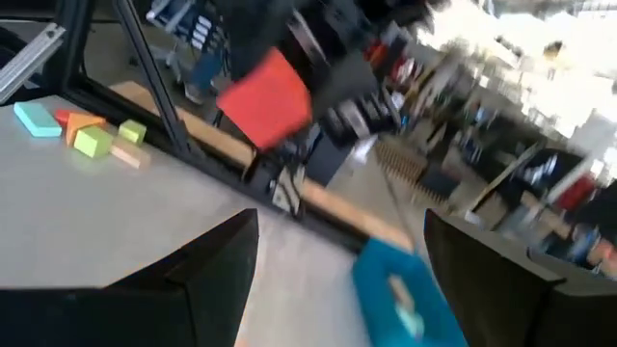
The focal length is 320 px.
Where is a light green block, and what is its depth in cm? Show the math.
Location: (93, 139)
Opposite edges: (86, 154), (100, 128)
Size in the image = √((100 - 86)² + (154 - 128)²) = 30 px
Physical size ≈ 4.4 cm
Distance from the camera = focal length · physical size / size in the image = 320 · 4.4 / 30 = 46.9 cm
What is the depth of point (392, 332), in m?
0.406
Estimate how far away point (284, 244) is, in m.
0.509
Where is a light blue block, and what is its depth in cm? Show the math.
Location: (37, 120)
Opposite edges: (23, 102), (50, 136)
Size in the image = √((50 - 23)² + (136 - 102)²) = 43 px
Physical size ≈ 6.2 cm
Distance from the camera = focal length · physical size / size in the image = 320 · 6.2 / 43 = 46.1 cm
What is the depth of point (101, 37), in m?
2.224
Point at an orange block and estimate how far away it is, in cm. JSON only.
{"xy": [80, 120], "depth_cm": 44.5}
